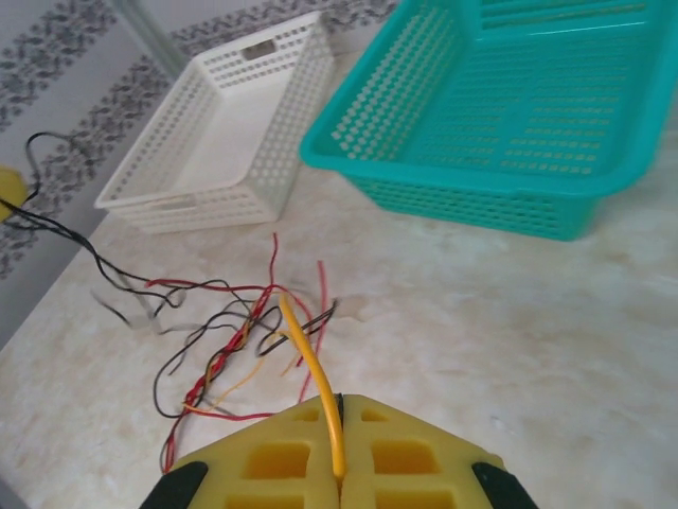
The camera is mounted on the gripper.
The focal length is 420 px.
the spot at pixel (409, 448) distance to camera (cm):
7.1
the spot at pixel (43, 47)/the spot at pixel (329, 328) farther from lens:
spot at pixel (43, 47)
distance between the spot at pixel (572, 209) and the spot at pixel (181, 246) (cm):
45.6
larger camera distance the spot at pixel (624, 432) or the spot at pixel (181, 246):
spot at pixel (181, 246)
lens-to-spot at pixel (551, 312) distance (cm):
30.5
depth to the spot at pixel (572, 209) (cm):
27.3
